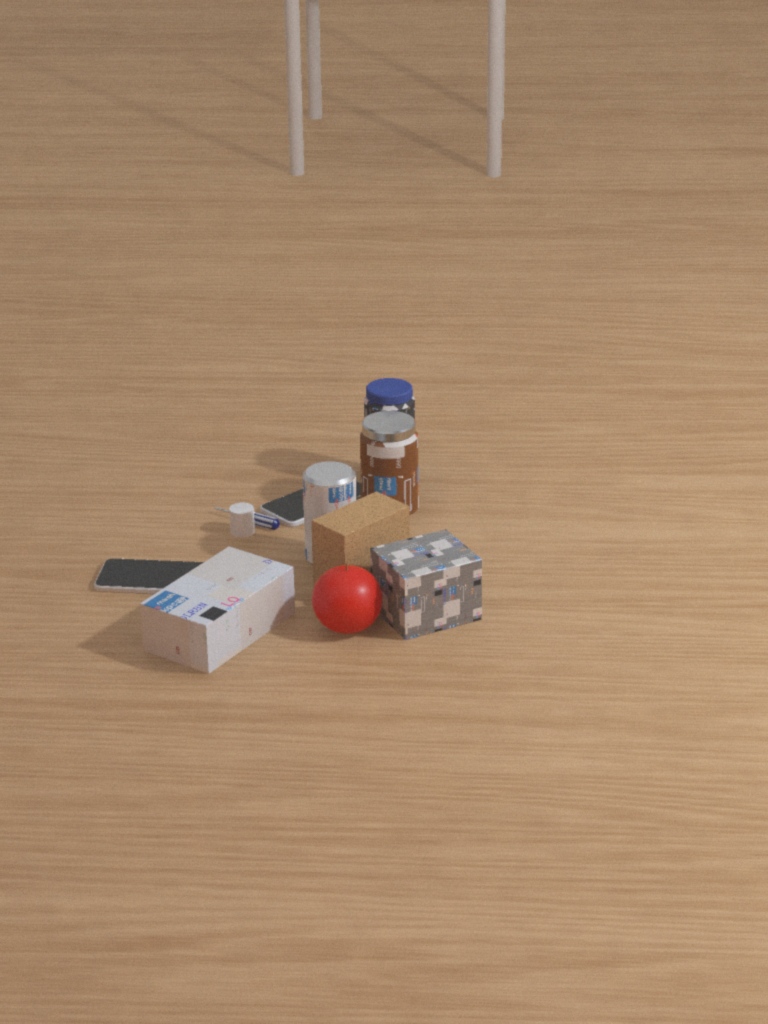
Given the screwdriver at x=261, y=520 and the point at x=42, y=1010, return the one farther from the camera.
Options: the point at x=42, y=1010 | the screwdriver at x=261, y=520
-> the screwdriver at x=261, y=520
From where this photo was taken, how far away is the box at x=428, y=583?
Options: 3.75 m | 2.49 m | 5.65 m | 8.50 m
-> 2.49 m
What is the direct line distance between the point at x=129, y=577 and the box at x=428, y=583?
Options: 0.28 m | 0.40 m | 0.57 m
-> 0.40 m
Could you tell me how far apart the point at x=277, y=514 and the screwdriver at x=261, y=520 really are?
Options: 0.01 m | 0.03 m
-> 0.03 m
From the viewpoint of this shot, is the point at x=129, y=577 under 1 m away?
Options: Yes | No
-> No
